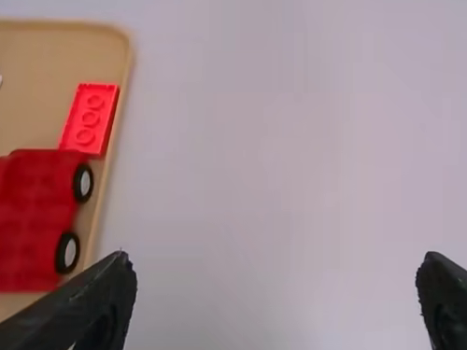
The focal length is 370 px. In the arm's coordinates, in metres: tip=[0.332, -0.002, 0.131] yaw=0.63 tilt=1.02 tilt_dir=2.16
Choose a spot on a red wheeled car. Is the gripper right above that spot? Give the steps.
Red wheeled car: at (30, 216)
Going straight down, the gripper lands at: (256, 328)
Offset right in the picture ~ -0.146 m
Offset up in the picture ~ 0.062 m
Picture right, in the arm's axes = (cos(yaw), sin(yaw)) = (cos(0.63), sin(0.63)) = (0.808, 0.589)
Picture up, in the arm's axes = (-sin(yaw), cos(yaw)) = (-0.589, 0.808)
Move = offset right * picture right + offset up * picture up = -0.146 * (0.808, 0.589) + 0.062 * (-0.589, 0.808) = (-0.154, -0.036) m
Target = tip + move = (0.332, -0.002) + (-0.154, -0.036) = (0.178, -0.038) m
Length of the move = sqrt((-0.154)**2 + (-0.036)**2) = 0.158 m
Lined up (within 0.02 m)? 0.158 >= 0.02, so no
